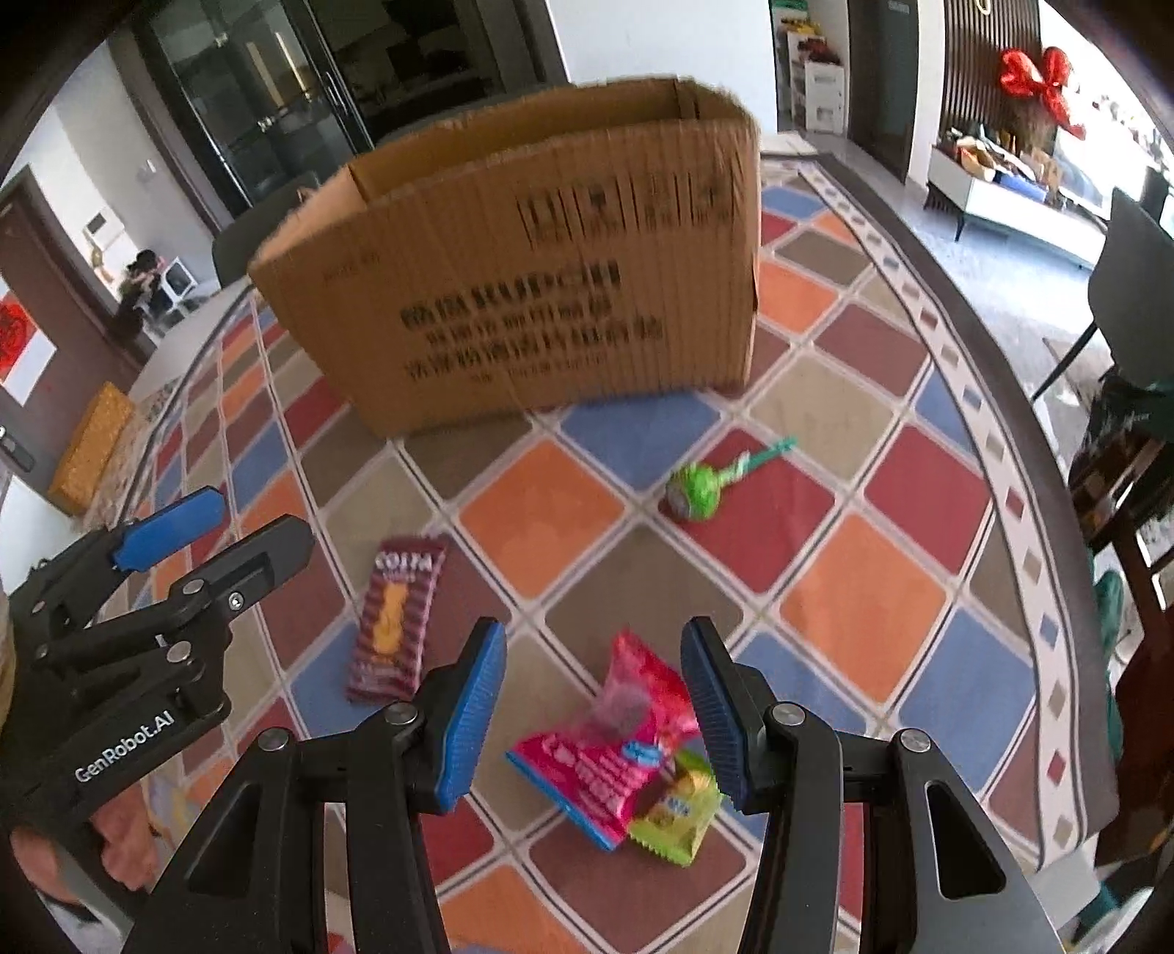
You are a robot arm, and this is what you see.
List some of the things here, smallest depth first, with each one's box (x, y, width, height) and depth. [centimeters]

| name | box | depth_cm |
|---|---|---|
| yellow candy wrapper | [628, 750, 94, 117] | 13.7 |
| pink candy packet | [507, 630, 192, 221] | 14.4 |
| cardboard box | [249, 79, 511, 358] | 15.7 |
| green lollipop | [665, 438, 131, 83] | 19.0 |

